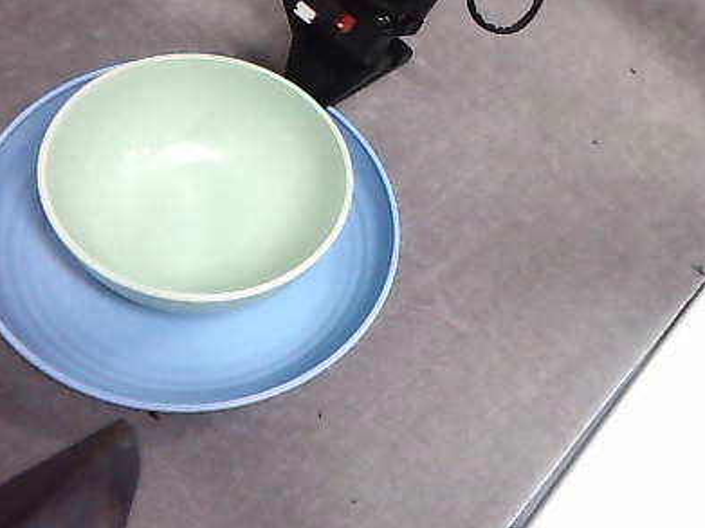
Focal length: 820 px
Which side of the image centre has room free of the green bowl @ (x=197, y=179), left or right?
right
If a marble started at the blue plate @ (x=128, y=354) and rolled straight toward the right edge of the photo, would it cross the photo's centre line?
yes
